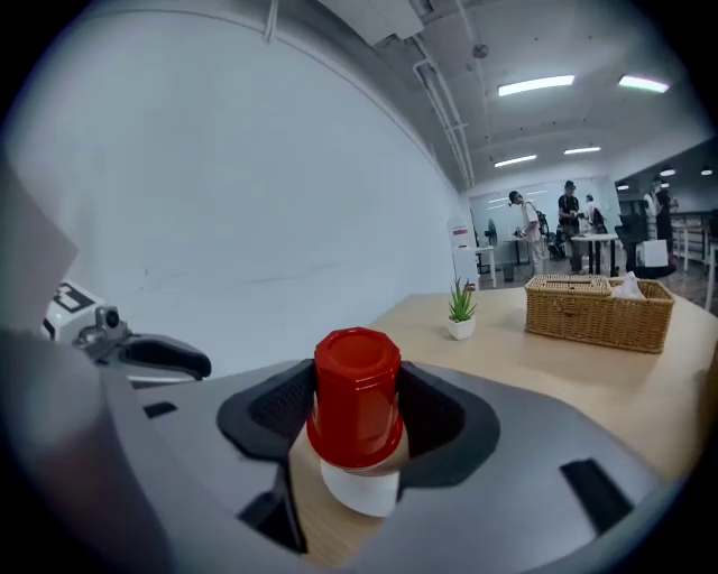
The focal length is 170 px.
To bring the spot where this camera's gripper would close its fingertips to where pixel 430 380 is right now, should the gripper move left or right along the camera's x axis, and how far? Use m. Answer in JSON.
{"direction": "right", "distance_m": 0.040}

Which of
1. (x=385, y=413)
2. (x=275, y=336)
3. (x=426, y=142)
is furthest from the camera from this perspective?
(x=426, y=142)

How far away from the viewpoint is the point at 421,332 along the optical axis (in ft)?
1.398

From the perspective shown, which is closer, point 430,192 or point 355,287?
point 355,287

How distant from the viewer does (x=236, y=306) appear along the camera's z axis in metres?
0.315

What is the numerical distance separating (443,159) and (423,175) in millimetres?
2487

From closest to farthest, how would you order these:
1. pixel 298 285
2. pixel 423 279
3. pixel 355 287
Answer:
pixel 298 285 → pixel 355 287 → pixel 423 279

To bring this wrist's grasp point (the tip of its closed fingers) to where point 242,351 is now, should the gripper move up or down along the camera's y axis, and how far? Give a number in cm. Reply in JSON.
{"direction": "down", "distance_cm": 10.2}

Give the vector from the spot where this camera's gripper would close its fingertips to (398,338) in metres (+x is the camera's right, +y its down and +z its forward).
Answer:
(0.112, 0.099, 0.322)

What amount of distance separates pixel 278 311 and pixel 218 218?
25.5 centimetres

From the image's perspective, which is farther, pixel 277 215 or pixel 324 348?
pixel 277 215

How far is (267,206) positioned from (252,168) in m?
0.113

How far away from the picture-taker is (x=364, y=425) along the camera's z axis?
7.7 centimetres

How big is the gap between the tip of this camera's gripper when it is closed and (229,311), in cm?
33.0

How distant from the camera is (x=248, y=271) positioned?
341 mm

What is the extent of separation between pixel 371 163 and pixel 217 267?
0.856 meters

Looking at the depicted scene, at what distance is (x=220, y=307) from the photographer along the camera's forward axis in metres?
0.290

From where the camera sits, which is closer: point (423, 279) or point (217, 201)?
point (217, 201)

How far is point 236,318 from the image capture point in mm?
311

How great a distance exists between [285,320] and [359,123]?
1.057 meters

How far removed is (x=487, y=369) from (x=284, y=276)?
472 millimetres

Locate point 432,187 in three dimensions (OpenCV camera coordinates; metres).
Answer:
(0.883, -1.115, 1.799)

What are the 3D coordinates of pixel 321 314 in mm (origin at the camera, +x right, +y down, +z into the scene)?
(-109, 99, 483)

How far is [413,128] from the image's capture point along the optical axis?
5.637 ft

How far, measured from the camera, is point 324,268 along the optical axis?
1.673ft

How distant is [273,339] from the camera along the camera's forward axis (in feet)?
1.209

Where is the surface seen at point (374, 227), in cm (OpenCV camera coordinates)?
(6.8, -23.9, 73.6)
